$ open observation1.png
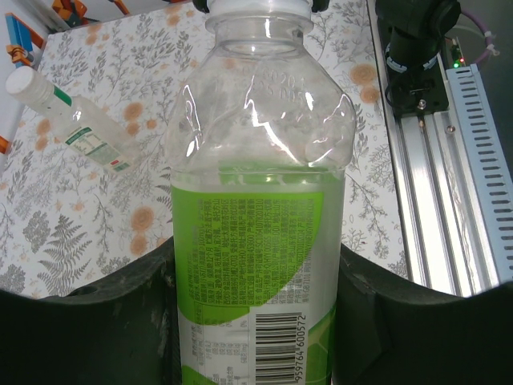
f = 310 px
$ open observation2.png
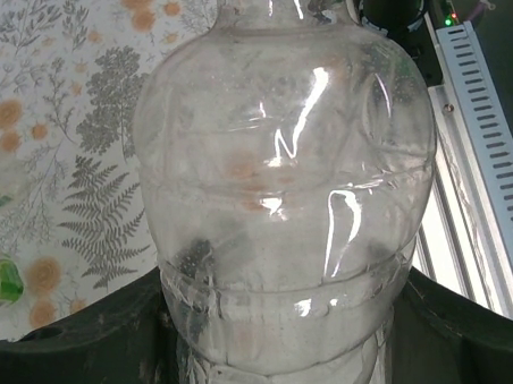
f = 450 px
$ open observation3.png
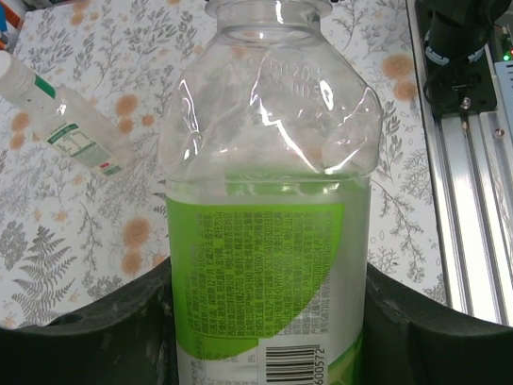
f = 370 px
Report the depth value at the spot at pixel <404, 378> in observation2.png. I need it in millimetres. about 98 mm
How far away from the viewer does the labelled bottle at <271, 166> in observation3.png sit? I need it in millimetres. about 78 mm
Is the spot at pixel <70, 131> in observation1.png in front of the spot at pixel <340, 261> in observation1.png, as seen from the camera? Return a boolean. false
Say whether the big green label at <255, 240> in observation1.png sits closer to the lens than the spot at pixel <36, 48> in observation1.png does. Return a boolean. true
